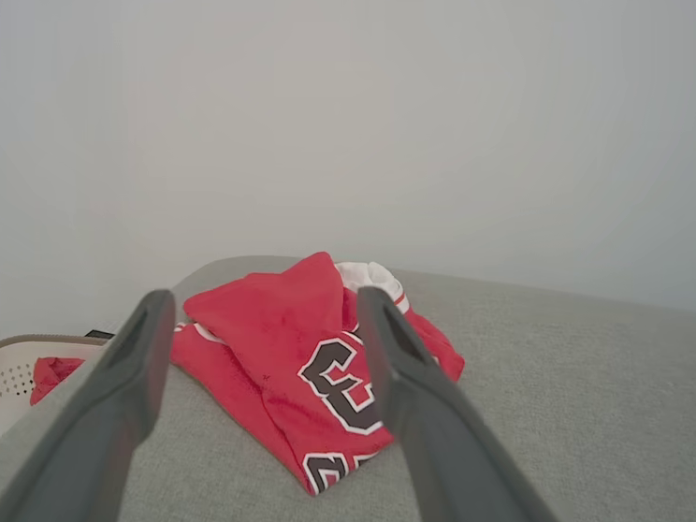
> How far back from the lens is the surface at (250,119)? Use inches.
It's about 26.2 in away.
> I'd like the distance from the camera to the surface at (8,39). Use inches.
Roughly 23.3 in from the viewpoint.
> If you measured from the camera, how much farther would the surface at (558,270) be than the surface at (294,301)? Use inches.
Just about 13.3 in.
